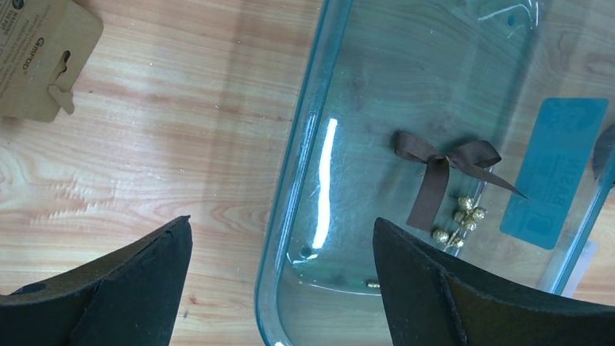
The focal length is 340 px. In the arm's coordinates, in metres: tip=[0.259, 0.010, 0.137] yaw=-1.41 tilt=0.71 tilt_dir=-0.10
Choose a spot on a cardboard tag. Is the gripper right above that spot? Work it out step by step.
Cardboard tag: pixel (19, 35)
Going straight down, the gripper lands at: (245, 170)
Offset right in the picture ~ -0.122 m
Offset up in the picture ~ 0.085 m
Picture right, in the arm's axes = (cos(yaw), sin(yaw)) = (cos(-1.41), sin(-1.41)) = (0.160, -0.987)
Picture up, in the arm's axes = (-sin(yaw), cos(yaw)) = (0.987, 0.160)
Move = offset right * picture right + offset up * picture up = -0.122 * (0.160, -0.987) + 0.085 * (0.987, 0.160) = (0.064, 0.134) m
Goal = tip + move = (0.259, 0.010) + (0.064, 0.134) = (0.323, 0.144) m
Distance to move = sqrt(0.064**2 + 0.134**2) = 0.148 m
Lined up (within 0.02 m)? 0.148 >= 0.02, so no
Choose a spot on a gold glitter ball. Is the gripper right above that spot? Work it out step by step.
Gold glitter ball: pixel (440, 235)
Going straight down, the gripper lands at: (245, 170)
Offset right in the picture ~ 0.184 m
Offset up in the picture ~ -0.066 m
Picture right, in the arm's axes = (cos(yaw), sin(yaw)) = (cos(-1.41), sin(-1.41)) = (0.160, -0.987)
Picture up, in the arm's axes = (-sin(yaw), cos(yaw)) = (0.987, 0.160)
Move = offset right * picture right + offset up * picture up = 0.184 * (0.160, -0.987) + (-0.066) * (0.987, 0.160) = (-0.036, -0.192) m
Goal = tip + move = (0.259, 0.010) + (-0.036, -0.192) = (0.223, -0.182) m
Distance to move = sqrt((-0.036)**2 + (-0.192)**2) = 0.195 m
Lined up (within 0.02 m)? 0.195 >= 0.02, so no
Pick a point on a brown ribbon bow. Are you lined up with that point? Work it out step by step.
Brown ribbon bow: pixel (475, 156)
Going straight down, the gripper lands at: (245, 170)
Offset right in the picture ~ 0.201 m
Offset up in the picture ~ 0.011 m
Picture right, in the arm's axes = (cos(yaw), sin(yaw)) = (cos(-1.41), sin(-1.41)) = (0.160, -0.987)
Picture up, in the arm's axes = (-sin(yaw), cos(yaw)) = (0.987, 0.160)
Move = offset right * picture right + offset up * picture up = 0.201 * (0.160, -0.987) + 0.011 * (0.987, 0.160) = (0.043, -0.197) m
Goal = tip + move = (0.259, 0.010) + (0.043, -0.197) = (0.302, -0.187) m
Distance to move = sqrt(0.043**2 + (-0.197)**2) = 0.202 m
Lined up (within 0.02 m)? 0.202 >= 0.02, so no
